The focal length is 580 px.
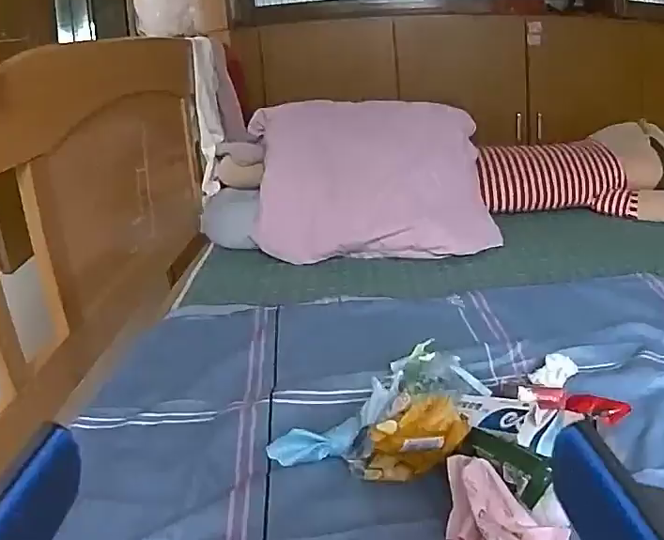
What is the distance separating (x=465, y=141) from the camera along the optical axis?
4.180 ft

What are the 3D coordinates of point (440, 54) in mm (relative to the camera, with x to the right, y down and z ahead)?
(306, -603, 1531)

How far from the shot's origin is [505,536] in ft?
1.43

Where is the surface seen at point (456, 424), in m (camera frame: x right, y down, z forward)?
(0.116, 0.144, 0.516)

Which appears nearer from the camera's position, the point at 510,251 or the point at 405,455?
the point at 405,455

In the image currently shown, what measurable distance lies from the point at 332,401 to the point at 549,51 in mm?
1292

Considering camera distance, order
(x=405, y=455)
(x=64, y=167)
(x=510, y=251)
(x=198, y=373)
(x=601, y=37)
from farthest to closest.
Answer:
(x=601, y=37) → (x=510, y=251) → (x=198, y=373) → (x=64, y=167) → (x=405, y=455)

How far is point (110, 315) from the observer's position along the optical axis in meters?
0.80

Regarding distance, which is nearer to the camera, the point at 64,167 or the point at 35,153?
the point at 35,153

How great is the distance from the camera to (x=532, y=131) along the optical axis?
1.58 meters

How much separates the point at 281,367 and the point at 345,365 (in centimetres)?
8.6

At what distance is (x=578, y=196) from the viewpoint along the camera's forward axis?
4.195ft

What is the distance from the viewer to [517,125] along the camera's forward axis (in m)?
1.58

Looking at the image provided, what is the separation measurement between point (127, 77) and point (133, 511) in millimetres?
666

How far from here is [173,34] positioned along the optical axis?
1480mm

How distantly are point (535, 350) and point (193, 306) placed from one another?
55.8cm

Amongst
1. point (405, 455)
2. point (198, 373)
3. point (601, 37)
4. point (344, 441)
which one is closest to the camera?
point (405, 455)

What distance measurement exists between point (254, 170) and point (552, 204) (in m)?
0.70

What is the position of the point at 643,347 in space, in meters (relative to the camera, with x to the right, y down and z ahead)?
(0.439, 0.110, 0.725)

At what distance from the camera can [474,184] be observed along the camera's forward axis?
1.22 metres

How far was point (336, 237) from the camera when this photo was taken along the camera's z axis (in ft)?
3.62

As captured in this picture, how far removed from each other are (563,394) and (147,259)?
0.69 meters
